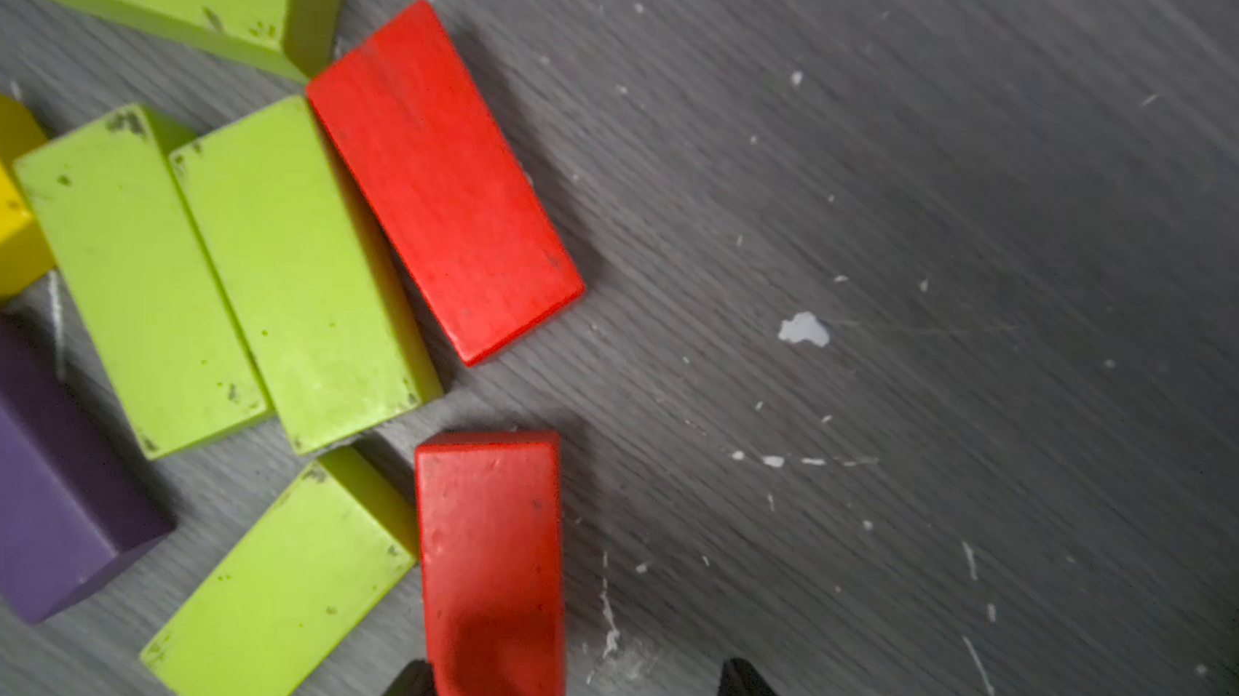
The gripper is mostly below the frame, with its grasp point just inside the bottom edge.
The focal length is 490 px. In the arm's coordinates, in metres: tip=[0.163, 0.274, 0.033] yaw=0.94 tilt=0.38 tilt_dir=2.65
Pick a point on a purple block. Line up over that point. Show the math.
Purple block: pixel (22, 478)
Where the gripper would land: (593, 624)
Gap right in the picture ≈ -0.121 m
Gap up in the picture ≈ 0.035 m
Picture right, in the arm's axes = (cos(yaw), sin(yaw)) = (cos(0.94), sin(0.94)) = (0.590, 0.808)
Picture up, in the arm's axes = (-sin(yaw), cos(yaw)) = (-0.808, 0.590)
Move = gap right · picture right + gap up · picture up = -0.121 · (0.590, 0.808) + 0.035 · (-0.808, 0.590) = (-0.100, -0.077) m
New position = tip + move = (0.163, 0.274) + (-0.100, -0.077) = (0.063, 0.197) m
Distance to move = √((-0.100)² + (-0.077)²) = 0.126 m
Lined up before moving (within 0.02 m)? 0.126 ≥ 0.02, so no
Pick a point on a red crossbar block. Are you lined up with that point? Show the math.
Red crossbar block: pixel (400, 108)
Where the gripper would land: (593, 624)
Gap right in the picture ≈ -0.035 m
Gap up in the picture ≈ 0.103 m
Picture right, in the arm's axes = (cos(yaw), sin(yaw)) = (cos(0.94), sin(0.94)) = (0.590, 0.808)
Picture up, in the arm's axes = (-sin(yaw), cos(yaw)) = (-0.808, 0.590)
Move = gap right · picture right + gap up · picture up = -0.035 · (0.590, 0.808) + 0.103 · (-0.808, 0.590) = (-0.104, 0.032) m
New position = tip + move = (0.163, 0.274) + (-0.104, 0.032) = (0.059, 0.306) m
Distance to move = √((-0.104)² + 0.032²) = 0.109 m
Lined up (within 0.02 m)? 0.109 ≥ 0.02, so no
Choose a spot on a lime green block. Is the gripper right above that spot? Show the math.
Lime green block: pixel (288, 226)
Where the gripper would land: (593, 624)
Gap right in the picture ≈ -0.059 m
Gap up in the picture ≈ 0.082 m
Picture right, in the arm's axes = (cos(yaw), sin(yaw)) = (cos(0.94), sin(0.94)) = (0.590, 0.808)
Picture up, in the arm's axes = (-sin(yaw), cos(yaw)) = (-0.808, 0.590)
Move = gap right · picture right + gap up · picture up = -0.059 · (0.590, 0.808) + 0.082 · (-0.808, 0.590) = (-0.101, 0.001) m
New position = tip + move = (0.163, 0.274) + (-0.101, 0.001) = (0.062, 0.275) m
Distance to move = √((-0.101)² + 0.001²) = 0.101 m
Lined up (within 0.02 m)? 0.101 ≥ 0.02, so no
